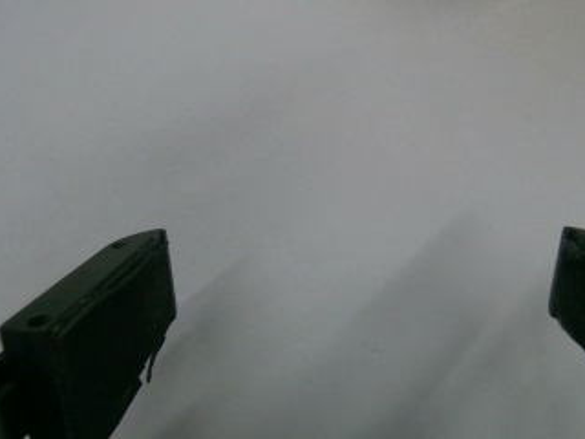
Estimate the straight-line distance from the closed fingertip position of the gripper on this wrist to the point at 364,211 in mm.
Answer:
19

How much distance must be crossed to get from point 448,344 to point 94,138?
13.4 cm

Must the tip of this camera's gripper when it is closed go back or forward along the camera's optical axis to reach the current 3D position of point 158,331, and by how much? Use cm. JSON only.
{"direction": "back", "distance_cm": 3.0}

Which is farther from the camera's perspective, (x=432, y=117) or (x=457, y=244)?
(x=432, y=117)

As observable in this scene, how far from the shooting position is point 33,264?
0.123 metres

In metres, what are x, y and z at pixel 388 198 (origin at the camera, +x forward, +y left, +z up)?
(0.129, -0.032, 0.007)

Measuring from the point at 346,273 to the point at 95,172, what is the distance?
0.089 metres

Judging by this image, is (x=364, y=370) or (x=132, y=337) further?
(x=364, y=370)

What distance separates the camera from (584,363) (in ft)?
0.343

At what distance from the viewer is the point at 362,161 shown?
136 millimetres

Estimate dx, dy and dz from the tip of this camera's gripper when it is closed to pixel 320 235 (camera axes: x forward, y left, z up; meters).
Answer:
(0.012, 0.009, 0.003)

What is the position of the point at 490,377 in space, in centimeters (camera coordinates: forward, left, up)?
(10.4, -5.4, -4.3)

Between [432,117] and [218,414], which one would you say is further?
[432,117]

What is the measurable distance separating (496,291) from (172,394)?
0.096 m

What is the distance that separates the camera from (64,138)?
14.3cm

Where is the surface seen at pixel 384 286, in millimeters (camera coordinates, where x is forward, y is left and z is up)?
(116, -28, -20)

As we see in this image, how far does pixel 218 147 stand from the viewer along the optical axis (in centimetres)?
14.0

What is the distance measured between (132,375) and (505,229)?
0.112 metres

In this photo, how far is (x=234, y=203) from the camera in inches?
5.12

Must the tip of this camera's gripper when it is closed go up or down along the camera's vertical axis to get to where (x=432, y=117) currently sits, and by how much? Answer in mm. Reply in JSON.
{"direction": "up", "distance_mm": 45}

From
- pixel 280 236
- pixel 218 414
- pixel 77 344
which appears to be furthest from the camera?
pixel 280 236

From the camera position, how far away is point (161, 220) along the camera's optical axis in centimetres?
12.8

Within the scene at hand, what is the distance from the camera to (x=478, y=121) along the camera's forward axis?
142 millimetres

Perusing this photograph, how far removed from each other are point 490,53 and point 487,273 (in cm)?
9.6

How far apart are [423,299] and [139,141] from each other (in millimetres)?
108

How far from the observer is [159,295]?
0.083m

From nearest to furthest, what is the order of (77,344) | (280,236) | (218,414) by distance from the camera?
1. (77,344)
2. (218,414)
3. (280,236)
